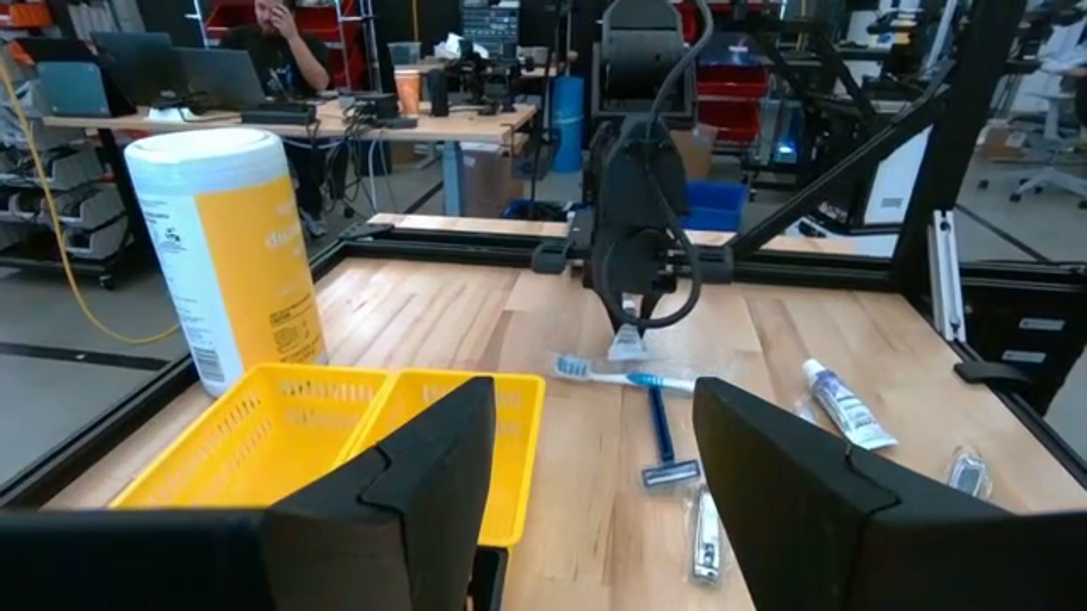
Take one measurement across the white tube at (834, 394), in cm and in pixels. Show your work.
Real span ≈ 9.6 cm
Opposite edges: (806, 361), (879, 448)
Span in the image = sqrt((879 - 806)^2 + (448 - 361)^2) = 114 px
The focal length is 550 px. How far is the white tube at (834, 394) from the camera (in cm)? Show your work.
Depth = focal length * real span / span in the image = 550 * 9.6 / 114 = 46.3 cm
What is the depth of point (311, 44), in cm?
249.0
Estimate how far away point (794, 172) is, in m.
3.602
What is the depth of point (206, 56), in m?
2.163
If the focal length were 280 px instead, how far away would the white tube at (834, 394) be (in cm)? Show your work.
Depth = focal length * real span / span in the image = 280 * 9.6 / 114 = 23.6 cm
